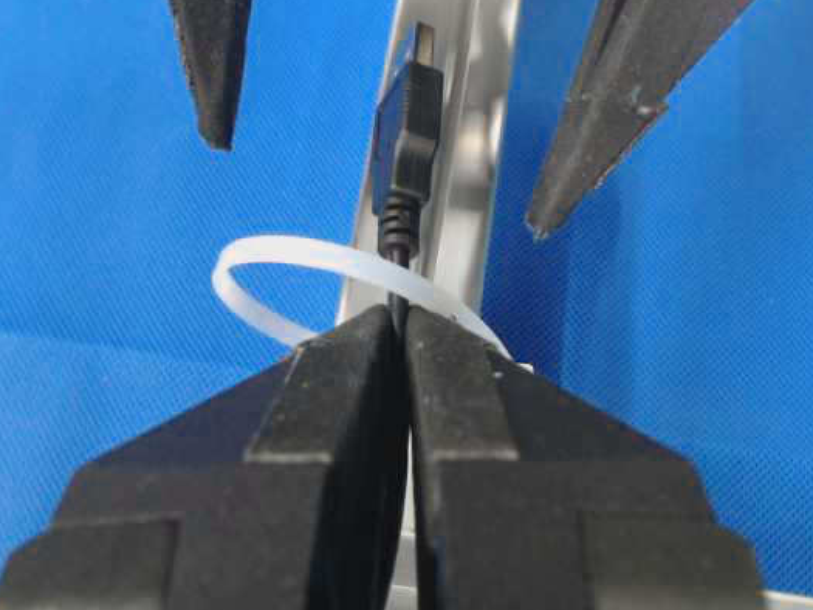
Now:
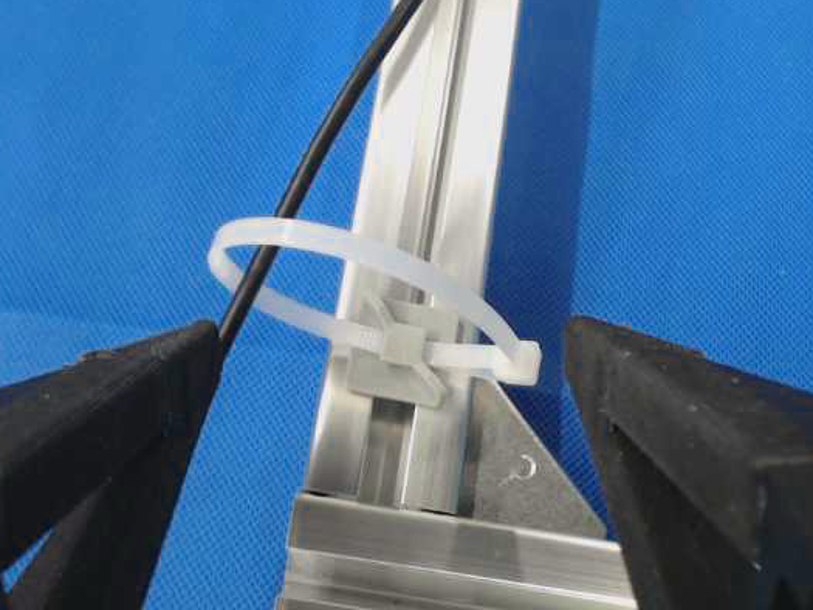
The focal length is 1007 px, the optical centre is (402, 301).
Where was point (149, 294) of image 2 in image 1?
[148, 317]
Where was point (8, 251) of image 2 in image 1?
[9, 275]
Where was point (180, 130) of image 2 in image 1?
[179, 156]
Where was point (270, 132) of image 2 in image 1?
[268, 157]
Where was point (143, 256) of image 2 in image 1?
[142, 279]
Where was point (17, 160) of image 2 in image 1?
[18, 185]
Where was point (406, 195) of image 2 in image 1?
hidden
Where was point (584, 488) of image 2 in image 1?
hidden
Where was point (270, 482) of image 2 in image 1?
hidden
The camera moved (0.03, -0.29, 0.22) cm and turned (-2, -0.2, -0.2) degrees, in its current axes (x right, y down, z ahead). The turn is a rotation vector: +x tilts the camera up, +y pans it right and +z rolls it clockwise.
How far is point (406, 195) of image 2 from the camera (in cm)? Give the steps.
Same point in image 1: hidden, so can't triangulate
Depth ≈ 21.3 cm
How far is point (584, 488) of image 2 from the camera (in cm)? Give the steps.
Same point in image 1: hidden, so can't triangulate
Depth ≈ 22.3 cm
